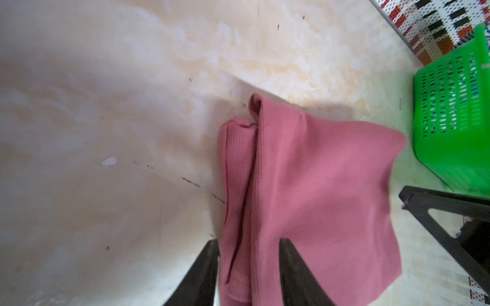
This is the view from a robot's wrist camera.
To center the basket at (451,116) on the gripper's axis, what sideways and vertical motion is required in centimetres? A rough figure will do.
Right 35 cm, up 1 cm.
How far does the arm still need to advance before the fingertips are even with the basket in centimetres? A rough figure will do.
22 cm.
